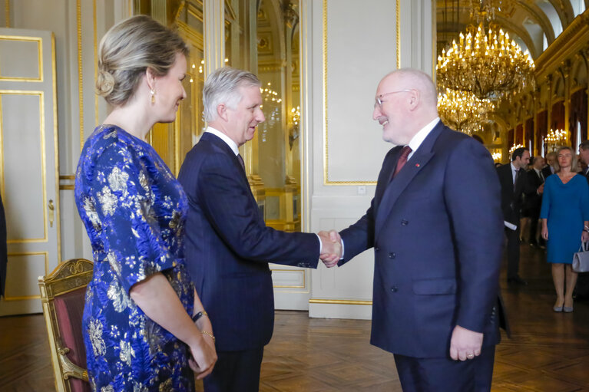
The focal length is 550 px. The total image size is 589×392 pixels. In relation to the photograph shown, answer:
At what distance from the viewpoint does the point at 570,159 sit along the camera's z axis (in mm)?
5359

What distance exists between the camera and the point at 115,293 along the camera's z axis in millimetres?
1365

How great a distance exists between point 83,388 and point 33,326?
402 cm

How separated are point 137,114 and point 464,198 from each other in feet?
3.30

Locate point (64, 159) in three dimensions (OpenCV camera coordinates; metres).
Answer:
(-2.48, -0.39, 5.91)

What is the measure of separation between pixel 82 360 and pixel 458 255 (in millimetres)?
1207

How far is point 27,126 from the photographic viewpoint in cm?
560

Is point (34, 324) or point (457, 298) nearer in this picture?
point (457, 298)

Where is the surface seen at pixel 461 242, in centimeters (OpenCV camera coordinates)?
(52, 15, 172)

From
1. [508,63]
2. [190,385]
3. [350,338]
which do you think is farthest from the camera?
[508,63]

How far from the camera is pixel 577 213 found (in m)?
5.40

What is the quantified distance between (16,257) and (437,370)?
504cm

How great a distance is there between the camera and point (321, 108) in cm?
529

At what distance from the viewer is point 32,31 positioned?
555 cm

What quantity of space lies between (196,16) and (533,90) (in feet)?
56.3

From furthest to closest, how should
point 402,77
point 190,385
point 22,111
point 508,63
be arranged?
point 508,63 → point 22,111 → point 402,77 → point 190,385

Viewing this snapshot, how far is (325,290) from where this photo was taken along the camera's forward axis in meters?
5.30

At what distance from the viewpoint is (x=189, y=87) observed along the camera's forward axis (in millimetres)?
5863

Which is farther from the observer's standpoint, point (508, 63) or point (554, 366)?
point (508, 63)

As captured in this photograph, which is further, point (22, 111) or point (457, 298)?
point (22, 111)

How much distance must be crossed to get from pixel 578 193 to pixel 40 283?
5.19 m

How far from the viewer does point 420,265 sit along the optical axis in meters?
1.81

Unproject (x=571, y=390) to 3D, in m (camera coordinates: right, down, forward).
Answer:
(1.70, 1.19, 3.36)
